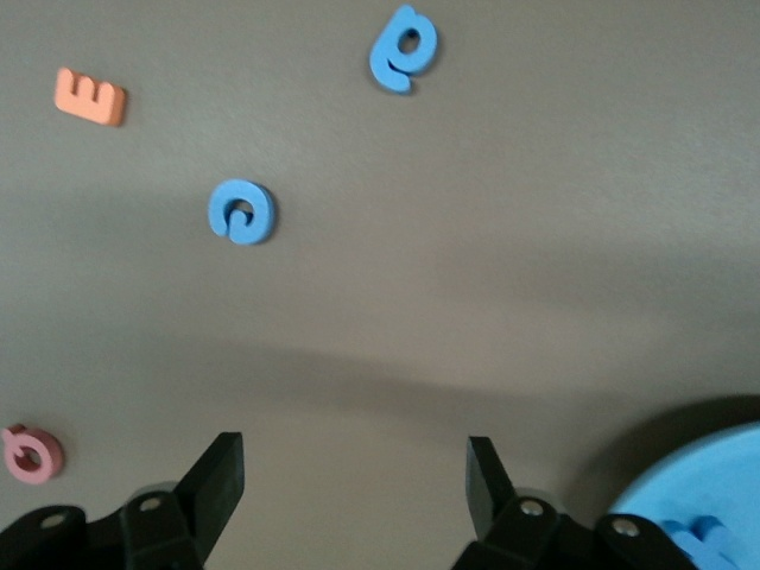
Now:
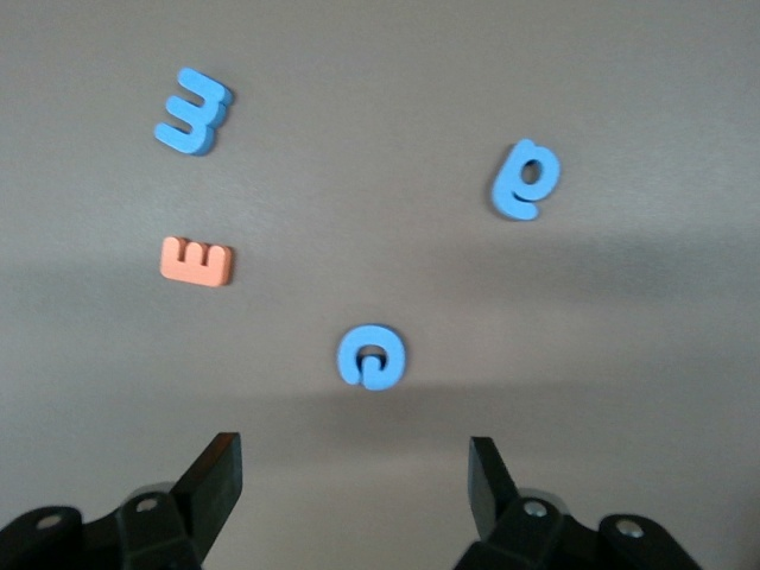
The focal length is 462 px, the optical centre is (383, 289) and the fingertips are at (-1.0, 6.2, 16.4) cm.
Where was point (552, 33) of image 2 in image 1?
out of view
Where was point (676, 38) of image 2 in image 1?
out of view
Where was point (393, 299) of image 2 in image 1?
[267, 159]
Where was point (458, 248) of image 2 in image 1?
[333, 114]
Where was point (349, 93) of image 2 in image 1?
out of view
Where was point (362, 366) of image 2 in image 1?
[230, 218]
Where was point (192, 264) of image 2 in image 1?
[84, 98]
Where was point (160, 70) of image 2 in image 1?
out of view
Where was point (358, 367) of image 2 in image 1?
[226, 219]
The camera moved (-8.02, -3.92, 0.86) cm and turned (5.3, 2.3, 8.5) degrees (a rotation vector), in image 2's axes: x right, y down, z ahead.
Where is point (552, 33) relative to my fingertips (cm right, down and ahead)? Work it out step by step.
Same point in image 1: out of view, so can't triangulate
Depth by eye ≈ 20.7 cm
Right of the camera ≈ 7.7 cm
Down from the camera ≈ -11.6 cm
From the fingertips = (right, down, depth) - fingertips = (7.7, -11.6, 20.7) - (-1.0, 6.2, 16.4) = (8.7, -17.8, 4.3) cm
Would the fingertips close on that exact spot? no
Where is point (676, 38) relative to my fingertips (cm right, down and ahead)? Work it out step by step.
Same point in image 1: out of view, so can't triangulate
Depth by eye ≈ 20.3 cm
Right of the camera ≈ 13.0 cm
Down from the camera ≈ -11.2 cm
From the fingertips = (right, down, depth) - fingertips = (13.0, -11.2, 20.3) - (-1.0, 6.2, 16.4) = (14.0, -17.4, 3.9) cm
Would the fingertips close on that exact spot? no
